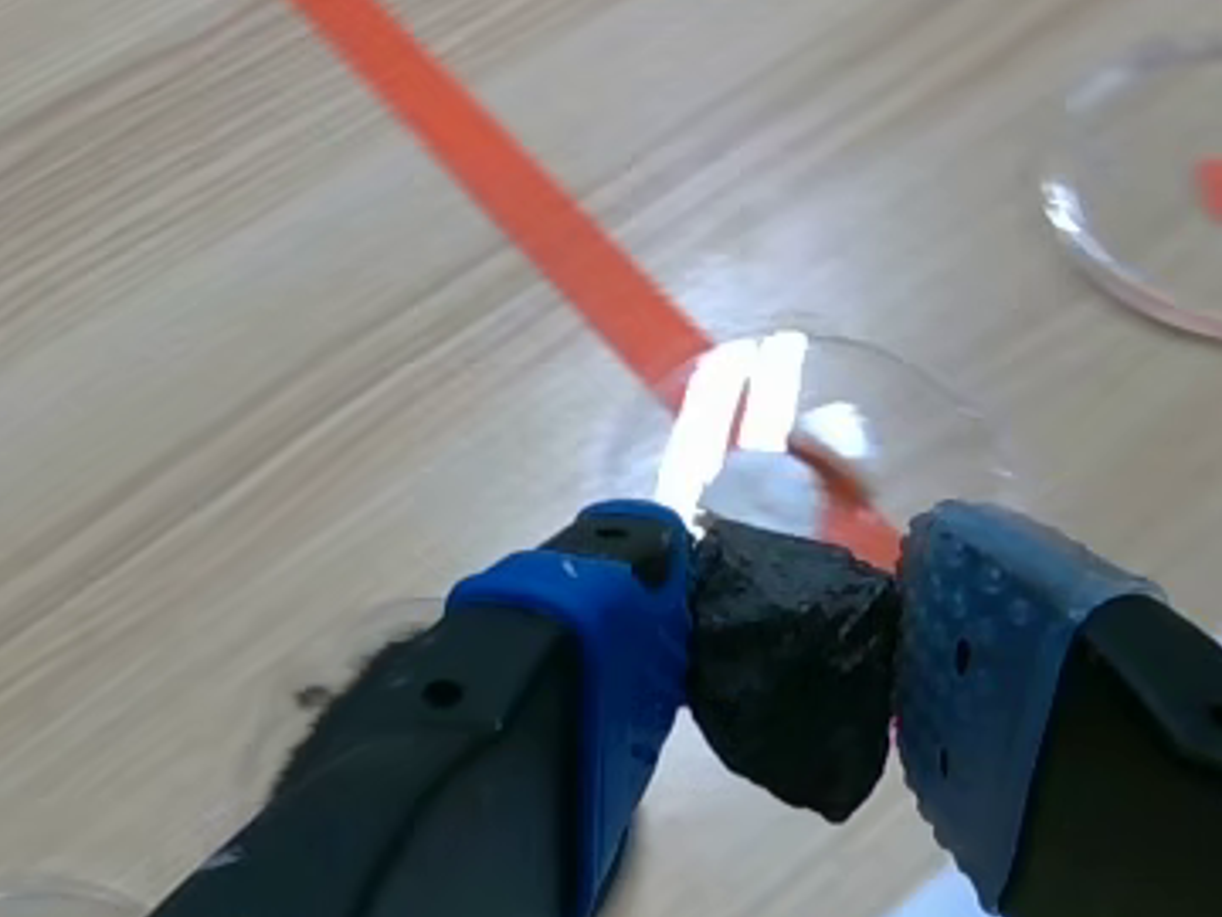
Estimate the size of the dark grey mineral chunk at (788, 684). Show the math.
True size ≈ 2.8 cm
Opposite edges: (780, 795), (800, 542)
Size in pixels = √((800 - 780)² + (795 - 542)²) = 254 px
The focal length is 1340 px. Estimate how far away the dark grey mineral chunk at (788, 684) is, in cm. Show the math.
Distance from the camera = focal length × true size / size in pixels = 1340 × 2.8 / 254 = 14.8 cm
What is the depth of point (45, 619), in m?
0.303
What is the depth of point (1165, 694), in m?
0.100
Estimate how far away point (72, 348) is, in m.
0.336
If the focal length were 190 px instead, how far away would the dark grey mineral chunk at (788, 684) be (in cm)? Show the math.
Distance from the camera = focal length × true size / size in pixels = 190 × 2.8 / 254 = 2.1 cm
